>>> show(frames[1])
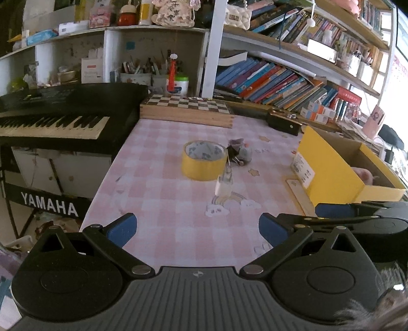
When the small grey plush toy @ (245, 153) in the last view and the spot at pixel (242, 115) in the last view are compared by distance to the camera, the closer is the small grey plush toy @ (245, 153) in the last view.
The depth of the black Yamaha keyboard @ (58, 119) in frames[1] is 46.7 centimetres.
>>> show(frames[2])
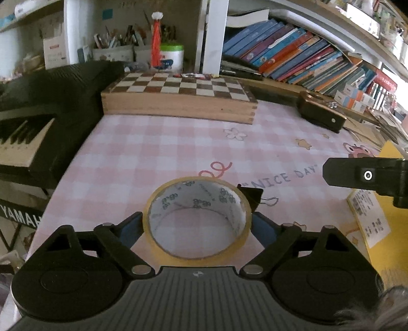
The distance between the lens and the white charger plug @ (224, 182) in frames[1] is 32.0 centimetres.
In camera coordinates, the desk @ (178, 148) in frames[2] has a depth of 27.4 centimetres.
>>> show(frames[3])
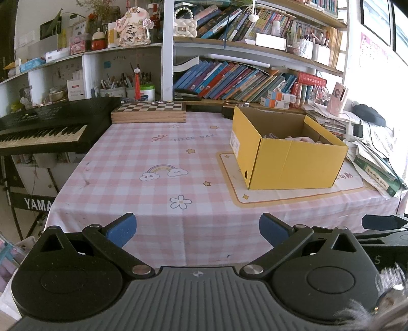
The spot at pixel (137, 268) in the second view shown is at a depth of 6.0 centimetres.
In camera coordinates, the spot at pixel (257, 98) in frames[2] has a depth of 48.0 centimetres.
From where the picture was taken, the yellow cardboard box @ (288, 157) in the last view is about 34.2 centimetres away.
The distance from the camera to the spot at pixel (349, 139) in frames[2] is 38.8 centimetres.
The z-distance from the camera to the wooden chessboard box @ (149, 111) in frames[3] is 66.5 centimetres.
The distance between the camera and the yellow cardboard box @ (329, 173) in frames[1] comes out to 30.0 centimetres.
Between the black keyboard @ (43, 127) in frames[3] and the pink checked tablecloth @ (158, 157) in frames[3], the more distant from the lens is the black keyboard.
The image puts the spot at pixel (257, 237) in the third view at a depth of 37.1 centimetres.
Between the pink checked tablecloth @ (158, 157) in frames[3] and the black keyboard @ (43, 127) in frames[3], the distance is 58.9 centimetres.
